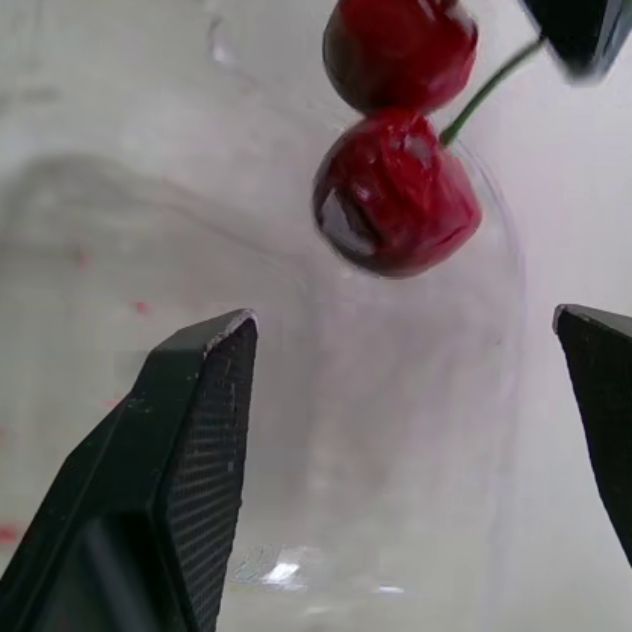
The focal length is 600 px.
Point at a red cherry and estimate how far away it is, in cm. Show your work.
Location: (401, 37)
Opposite edges: (325, 34), (477, 34)
Size in pixels = 477 − 325 = 152 px
Physical size ≈ 2.9 cm
Distance from the camera = focal length × physical size ÷ size in pixels = 600 × 2.9 ÷ 152 = 11.4 cm
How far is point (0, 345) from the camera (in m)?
0.161
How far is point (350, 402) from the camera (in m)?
0.211
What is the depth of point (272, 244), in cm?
21.0
